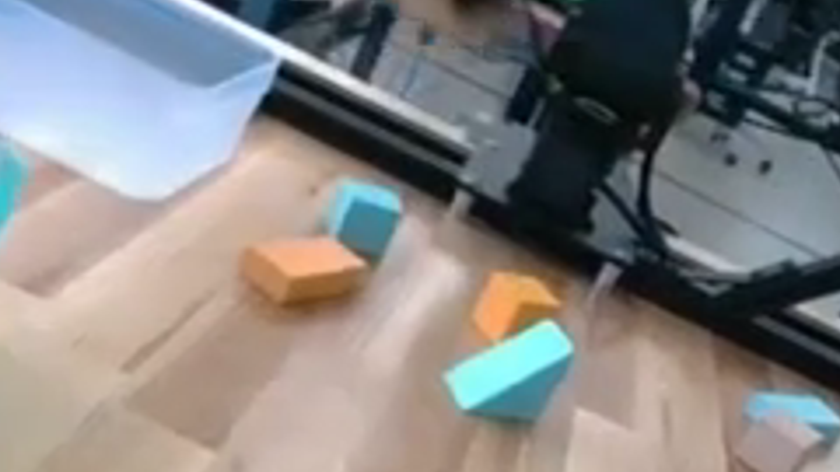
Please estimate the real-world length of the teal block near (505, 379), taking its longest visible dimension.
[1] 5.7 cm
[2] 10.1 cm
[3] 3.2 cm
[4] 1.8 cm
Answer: 1
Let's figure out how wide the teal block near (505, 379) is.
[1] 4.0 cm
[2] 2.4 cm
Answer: 1
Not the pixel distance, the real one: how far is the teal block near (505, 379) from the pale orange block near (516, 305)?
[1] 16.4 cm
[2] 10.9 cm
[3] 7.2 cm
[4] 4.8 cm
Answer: 3
